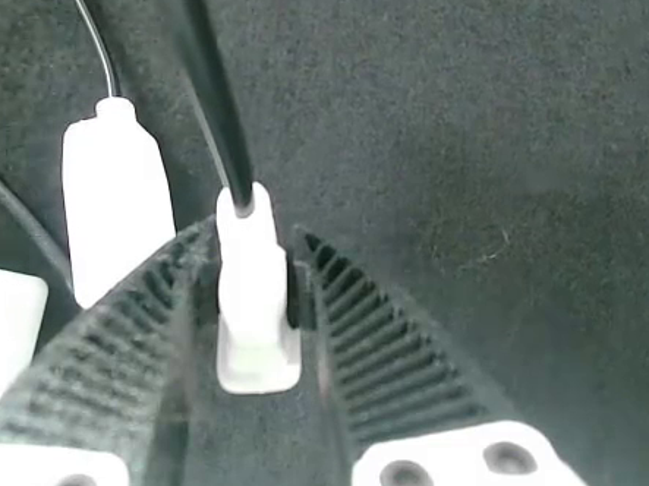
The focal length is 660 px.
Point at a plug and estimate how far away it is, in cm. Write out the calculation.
Location: (251, 313)
Edge pixels: (219, 288), (286, 288)
Apparent size = 286 - 219 = 67 px
Real size ≈ 1.2 cm
Distance from the camera = focal length * real size / apparent size = 660 * 1.2 / 67 = 11.8 cm
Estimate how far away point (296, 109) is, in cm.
19.2
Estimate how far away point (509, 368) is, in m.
0.174
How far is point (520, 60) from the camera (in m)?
0.189
